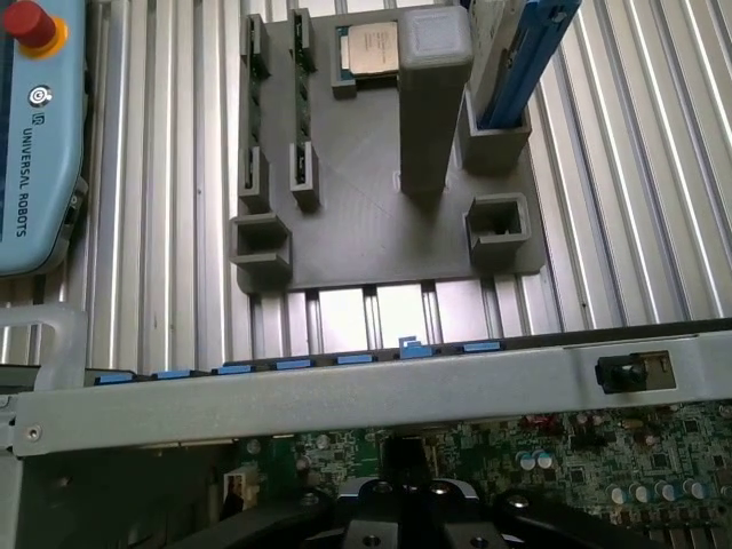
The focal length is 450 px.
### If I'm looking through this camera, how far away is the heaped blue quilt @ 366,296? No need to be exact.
I can't answer that: there isn't a heaped blue quilt in the photo.

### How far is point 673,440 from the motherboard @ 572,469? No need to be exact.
2 in

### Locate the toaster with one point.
There isn't a toaster in this view.

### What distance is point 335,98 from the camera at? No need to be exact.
13 in

